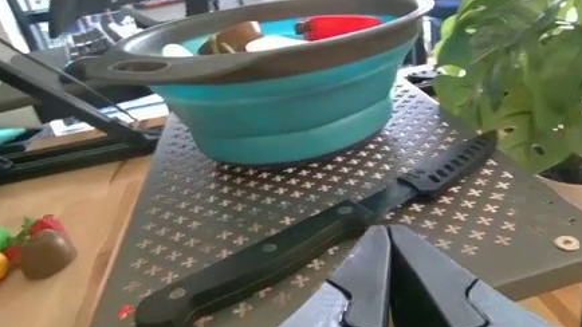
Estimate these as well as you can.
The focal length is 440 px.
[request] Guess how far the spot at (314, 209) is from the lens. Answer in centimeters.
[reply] Approximately 22.9cm.
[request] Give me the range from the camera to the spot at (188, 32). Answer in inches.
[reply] Approximately 13.6in.
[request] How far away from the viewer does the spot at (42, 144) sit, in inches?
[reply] Approximately 30.8in.
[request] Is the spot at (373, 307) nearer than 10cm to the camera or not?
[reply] Yes.
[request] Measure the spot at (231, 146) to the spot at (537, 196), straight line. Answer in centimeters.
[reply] Approximately 17.0cm.
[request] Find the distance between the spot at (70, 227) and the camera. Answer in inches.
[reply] Approximately 21.6in.
